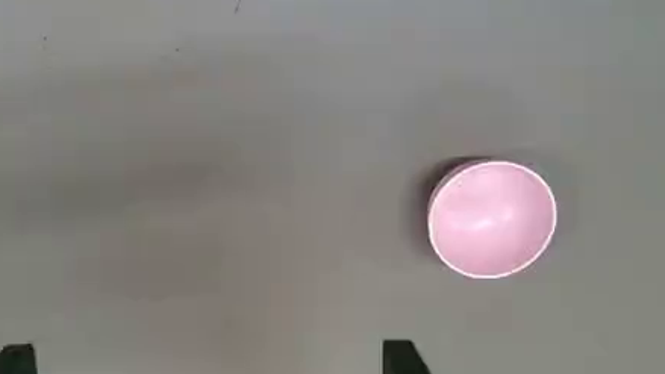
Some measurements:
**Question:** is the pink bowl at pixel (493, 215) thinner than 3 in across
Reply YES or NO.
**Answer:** NO.

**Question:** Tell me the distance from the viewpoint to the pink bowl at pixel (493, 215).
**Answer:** 600 mm.

